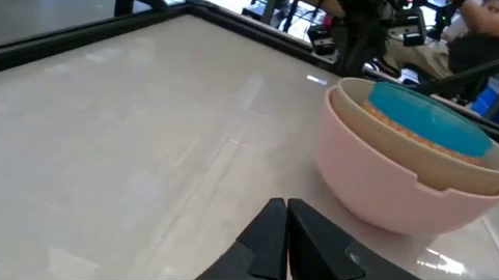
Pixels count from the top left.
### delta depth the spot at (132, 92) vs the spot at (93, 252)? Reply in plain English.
With the spot at (93, 252) set to zero depth, the spot at (132, 92) sits at 18.8 cm.

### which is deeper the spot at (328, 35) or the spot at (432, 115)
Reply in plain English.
In terms of distance to the camera, between the spot at (328, 35) and the spot at (432, 115) the larger belongs to the spot at (328, 35).

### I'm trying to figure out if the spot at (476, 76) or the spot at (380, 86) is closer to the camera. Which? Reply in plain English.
Between the spot at (476, 76) and the spot at (380, 86), the one more in the foreground is the spot at (380, 86).

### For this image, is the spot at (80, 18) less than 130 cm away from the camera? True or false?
false

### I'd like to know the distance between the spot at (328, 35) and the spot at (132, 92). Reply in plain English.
The distance from the spot at (328, 35) to the spot at (132, 92) is 35.3 cm.

